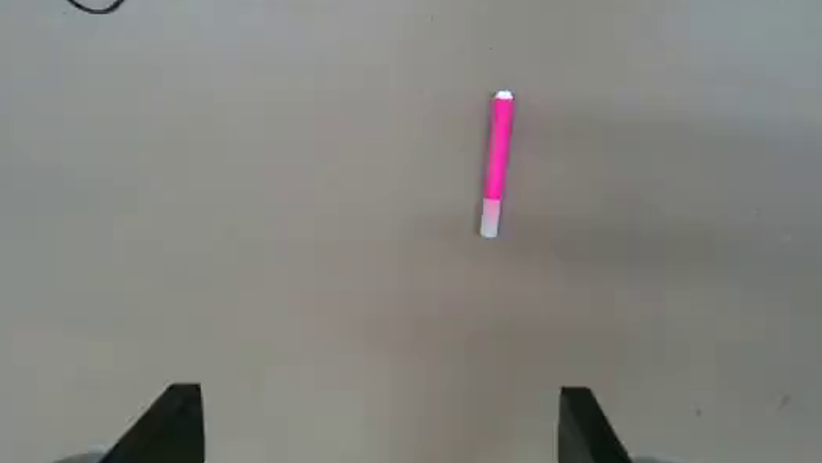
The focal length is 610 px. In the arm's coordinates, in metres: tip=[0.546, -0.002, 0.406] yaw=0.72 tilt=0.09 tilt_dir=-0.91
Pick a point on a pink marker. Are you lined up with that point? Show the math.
Pink marker: pixel (502, 104)
Where the gripper would land: (417, 157)
Offset right in the image ≈ 0.075 m
Offset up in the image ≈ 0.049 m
Image right, in the arm's axes = (cos(yaw), sin(yaw)) = (cos(0.72), sin(0.72)) = (0.752, 0.659)
Image up, in the arm's axes = (-sin(yaw), cos(yaw)) = (-0.659, 0.752)
Move = offset right × image right + offset up × image up = 0.075 × (0.752, 0.659) + 0.049 × (-0.659, 0.752) = (0.024, 0.086) m
Target = tip + move = (0.546, -0.002) + (0.024, 0.086) = (0.570, 0.084) m
Distance to move = √(0.024² + 0.086²) = 0.089 m
Lined up (within 0.02 m)? 0.089 ≥ 0.02, so no
